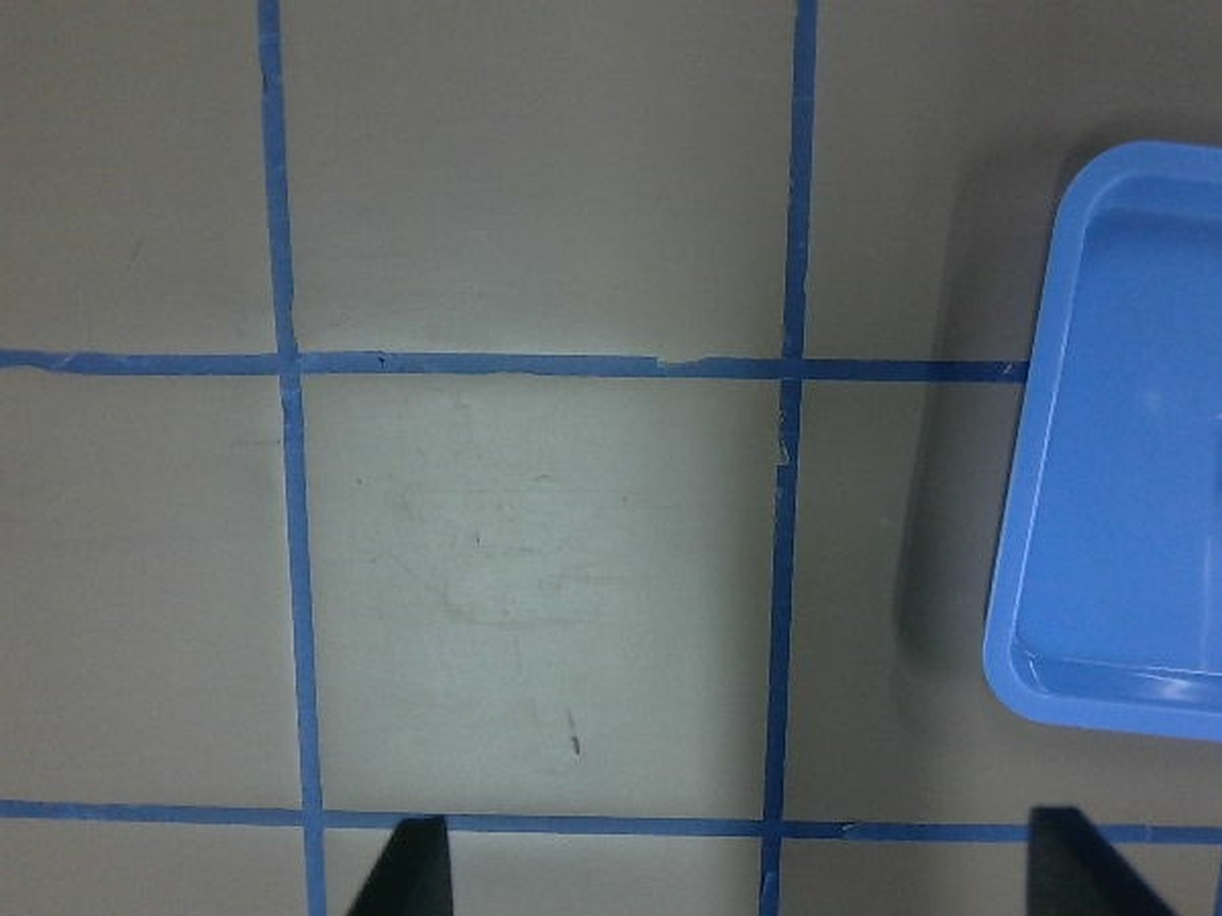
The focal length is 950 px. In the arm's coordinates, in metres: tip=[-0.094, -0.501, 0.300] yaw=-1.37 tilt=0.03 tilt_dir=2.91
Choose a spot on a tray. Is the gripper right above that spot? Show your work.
Tray: pixel (1143, 409)
Going straight down, the gripper lands at: (695, 523)
Error right in the image ~ 0.213 m
Error up in the image ~ 0.052 m
Image right, in the arm's axes = (cos(yaw), sin(yaw)) = (cos(-1.37), sin(-1.37)) = (0.199, -0.980)
Image up, in the arm's axes = (-sin(yaw), cos(yaw)) = (0.980, 0.199)
Move = error right * image right + error up * image up = 0.213 * (0.199, -0.980) + 0.052 * (0.980, 0.199) = (0.093, -0.198) m
Target = tip + move = (-0.094, -0.501) + (0.093, -0.198) = (-0.001, -0.699) m
Distance to move = sqrt(0.093**2 + (-0.198)**2) = 0.219 m
Lined up (within 0.02 m)? 0.219 >= 0.02, so no
